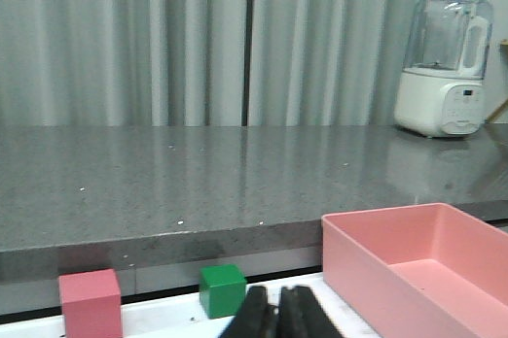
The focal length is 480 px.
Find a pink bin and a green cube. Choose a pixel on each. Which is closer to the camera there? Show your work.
Pink bin: at (489, 315), depth ≈ 65.8 cm
Green cube: at (222, 282), depth ≈ 59.1 cm
Comparison: 59.1 < 65.8
Closer: green cube
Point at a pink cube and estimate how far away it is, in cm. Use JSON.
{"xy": [90, 293], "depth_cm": 52.4}
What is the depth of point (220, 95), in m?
1.244
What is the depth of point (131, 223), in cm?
62.0
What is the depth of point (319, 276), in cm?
72.0
